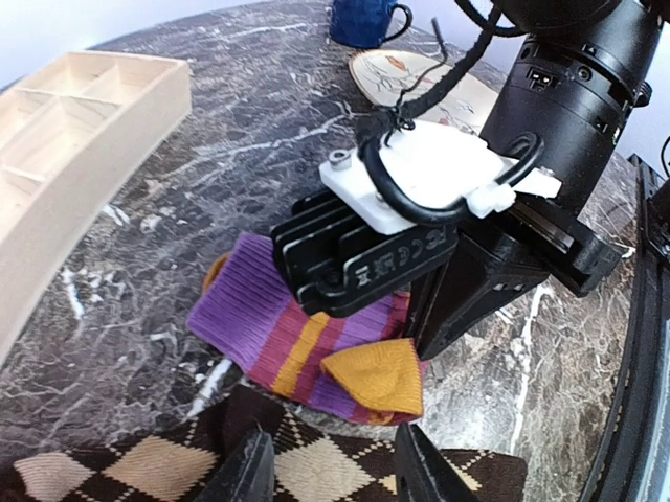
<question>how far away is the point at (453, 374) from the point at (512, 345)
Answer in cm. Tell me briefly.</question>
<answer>Roughly 5.2 centimetres in a straight line.</answer>
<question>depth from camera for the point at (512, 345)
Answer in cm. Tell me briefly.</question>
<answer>About 21.0 centimetres.</answer>
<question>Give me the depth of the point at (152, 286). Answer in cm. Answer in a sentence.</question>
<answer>The camera is 19.5 centimetres from the point at (152, 286).</answer>
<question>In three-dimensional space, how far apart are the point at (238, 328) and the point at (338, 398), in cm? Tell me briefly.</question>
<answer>6.1 centimetres or so.</answer>
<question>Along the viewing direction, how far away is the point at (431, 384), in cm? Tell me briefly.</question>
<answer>Approximately 18.8 centimetres.</answer>
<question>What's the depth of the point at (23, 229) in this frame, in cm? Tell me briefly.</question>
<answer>Close to 14.7 centimetres.</answer>
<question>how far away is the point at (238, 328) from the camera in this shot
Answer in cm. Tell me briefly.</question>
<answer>Maybe 17.6 centimetres.</answer>
